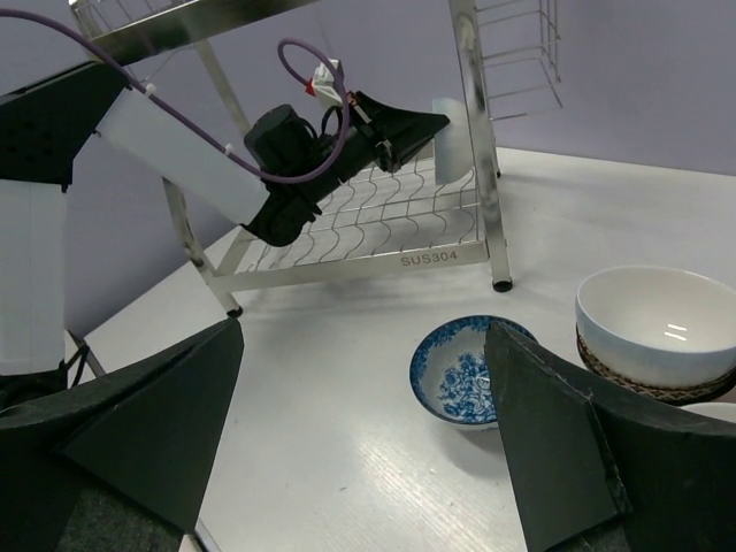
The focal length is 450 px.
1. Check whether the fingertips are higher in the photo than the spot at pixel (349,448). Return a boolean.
True.
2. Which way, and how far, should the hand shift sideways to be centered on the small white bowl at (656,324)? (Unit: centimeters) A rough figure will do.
23 centimeters right.
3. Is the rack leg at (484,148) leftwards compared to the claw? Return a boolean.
false
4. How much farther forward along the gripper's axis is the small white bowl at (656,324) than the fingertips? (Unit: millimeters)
About 123 millimeters, forward only.
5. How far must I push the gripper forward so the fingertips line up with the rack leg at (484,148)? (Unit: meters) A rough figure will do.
0.30 meters in the pointing direction.
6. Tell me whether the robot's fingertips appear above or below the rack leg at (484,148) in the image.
In the image, the robot's fingertips are below the rack leg at (484,148).
